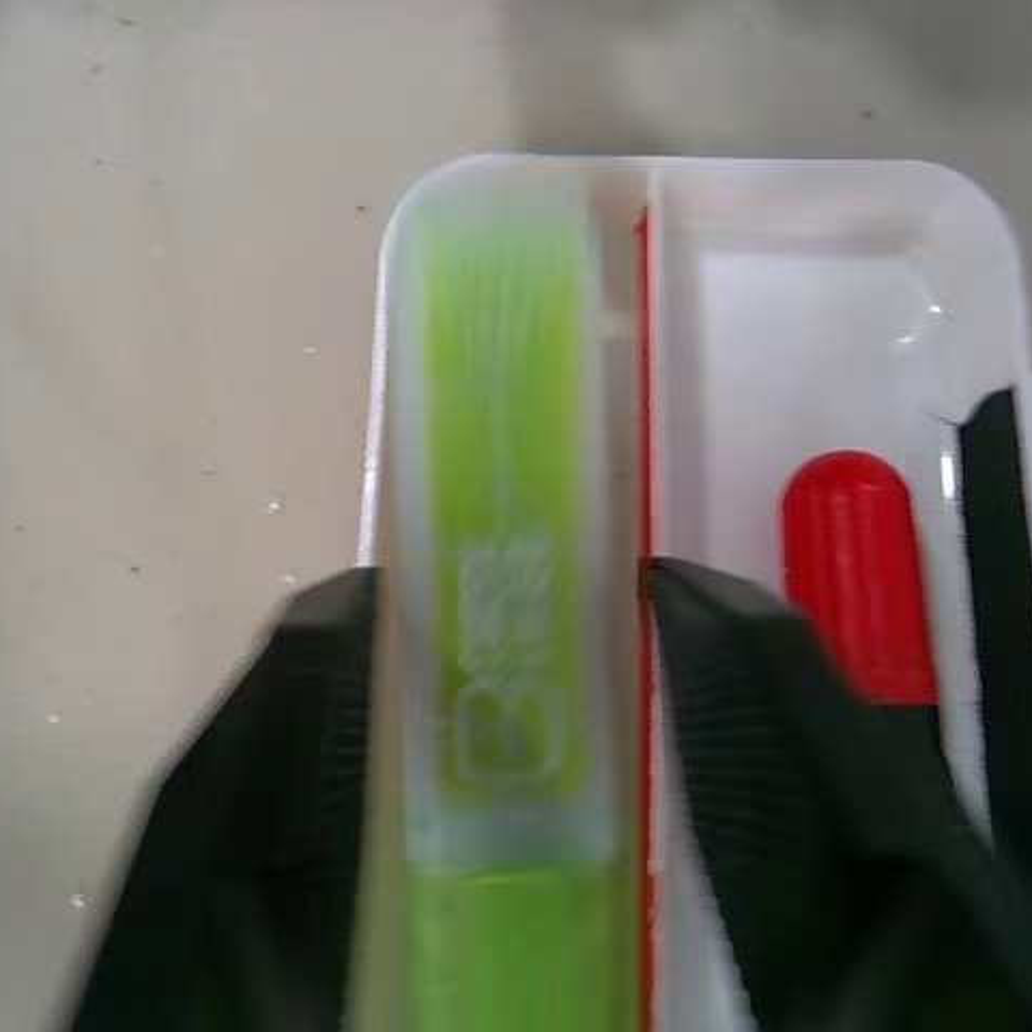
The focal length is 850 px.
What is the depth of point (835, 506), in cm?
11.7
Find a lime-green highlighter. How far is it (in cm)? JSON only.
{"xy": [497, 396], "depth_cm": 10.8}
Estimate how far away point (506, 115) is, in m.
0.15
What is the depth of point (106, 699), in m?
0.14
